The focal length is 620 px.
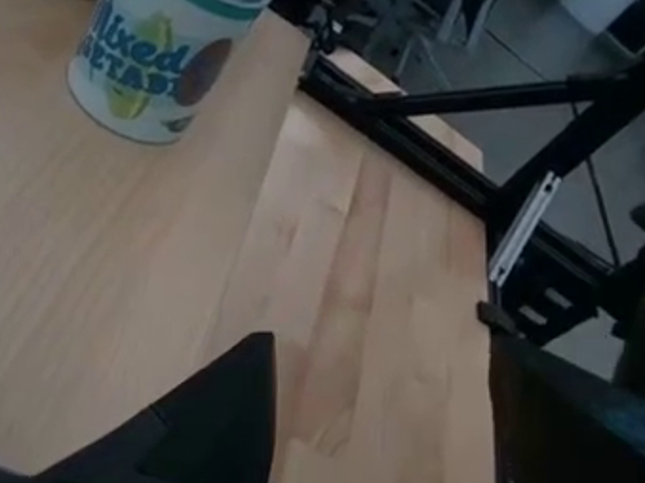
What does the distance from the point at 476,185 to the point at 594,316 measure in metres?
0.261

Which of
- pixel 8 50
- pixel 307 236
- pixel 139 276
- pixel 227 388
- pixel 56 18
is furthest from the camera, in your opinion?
pixel 307 236

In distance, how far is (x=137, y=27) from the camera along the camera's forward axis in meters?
0.256

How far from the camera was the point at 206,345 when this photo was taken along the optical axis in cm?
23.9

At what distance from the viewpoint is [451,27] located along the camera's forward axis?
9.536 ft

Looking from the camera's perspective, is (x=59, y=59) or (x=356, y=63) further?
(x=356, y=63)

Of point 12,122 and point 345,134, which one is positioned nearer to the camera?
point 12,122

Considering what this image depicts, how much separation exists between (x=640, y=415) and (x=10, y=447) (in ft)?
0.554

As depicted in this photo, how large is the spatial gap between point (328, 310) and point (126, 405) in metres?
0.323

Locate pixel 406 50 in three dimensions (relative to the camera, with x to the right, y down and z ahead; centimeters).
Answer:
(40.2, -91.2, 296.0)

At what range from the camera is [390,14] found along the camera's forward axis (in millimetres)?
2831

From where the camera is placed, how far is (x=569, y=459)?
7.7 cm

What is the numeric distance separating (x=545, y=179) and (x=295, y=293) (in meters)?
0.393

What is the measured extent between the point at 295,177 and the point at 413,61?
8.586 ft

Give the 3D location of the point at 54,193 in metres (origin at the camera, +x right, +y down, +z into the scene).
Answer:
(-0.105, -0.019, 0.244)

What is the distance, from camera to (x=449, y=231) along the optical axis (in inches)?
28.61

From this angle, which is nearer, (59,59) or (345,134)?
(59,59)

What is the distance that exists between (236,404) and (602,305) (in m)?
0.862

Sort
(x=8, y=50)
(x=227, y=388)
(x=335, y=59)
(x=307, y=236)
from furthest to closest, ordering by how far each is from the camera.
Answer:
(x=335, y=59)
(x=307, y=236)
(x=8, y=50)
(x=227, y=388)

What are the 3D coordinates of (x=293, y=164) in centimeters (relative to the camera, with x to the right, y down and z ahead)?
(-2.8, -7.7, 62.3)

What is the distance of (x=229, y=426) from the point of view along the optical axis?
0.235 feet

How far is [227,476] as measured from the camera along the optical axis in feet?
0.236

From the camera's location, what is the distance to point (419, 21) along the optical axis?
2873 millimetres
